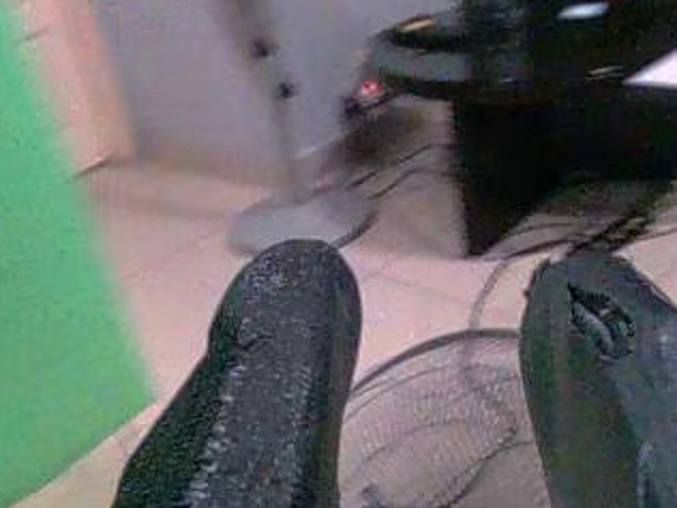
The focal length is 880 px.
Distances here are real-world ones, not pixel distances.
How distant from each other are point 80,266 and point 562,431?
1.124ft

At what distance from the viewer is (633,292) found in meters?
0.078

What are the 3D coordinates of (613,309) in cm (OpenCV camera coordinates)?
(2.4, 0.5, 7.7)

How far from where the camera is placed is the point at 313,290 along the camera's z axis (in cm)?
8.3

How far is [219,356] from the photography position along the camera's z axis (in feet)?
0.241

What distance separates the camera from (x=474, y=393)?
0.746 m

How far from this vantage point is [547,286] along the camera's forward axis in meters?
0.088

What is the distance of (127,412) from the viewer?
43.2 cm

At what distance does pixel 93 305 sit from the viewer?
406 mm

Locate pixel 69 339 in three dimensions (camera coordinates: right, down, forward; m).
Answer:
(-0.121, 0.039, 0.402)

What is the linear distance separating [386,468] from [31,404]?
1.334 feet

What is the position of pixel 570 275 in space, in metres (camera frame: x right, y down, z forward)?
(0.022, 0.002, 0.082)

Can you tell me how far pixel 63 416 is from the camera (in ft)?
1.343

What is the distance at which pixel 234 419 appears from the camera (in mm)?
67
